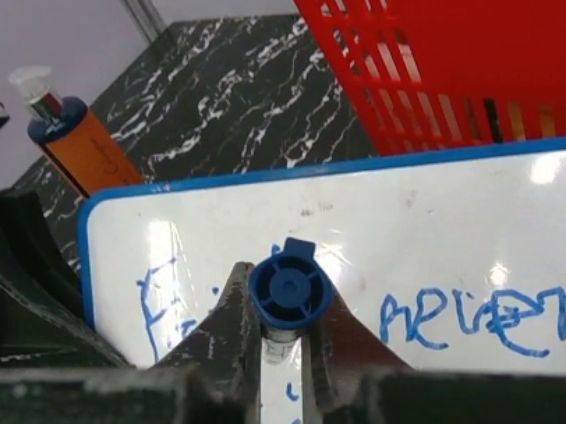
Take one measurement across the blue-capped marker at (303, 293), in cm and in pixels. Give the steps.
True size ≈ 1.4 cm
Opposite edges: (255, 306), (331, 286)
Size in pixels = √((331 - 255)² + (306 - 286)²) = 79 px
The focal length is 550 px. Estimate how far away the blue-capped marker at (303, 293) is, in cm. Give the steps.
Depth = focal length × true size / size in pixels = 550 × 1.4 / 79 = 9.7 cm
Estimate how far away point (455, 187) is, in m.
0.242
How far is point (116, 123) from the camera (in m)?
0.720
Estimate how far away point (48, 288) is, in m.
0.300
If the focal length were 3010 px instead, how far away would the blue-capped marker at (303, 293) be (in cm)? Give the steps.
Depth = focal length × true size / size in pixels = 3010 × 1.4 / 79 = 53.3 cm
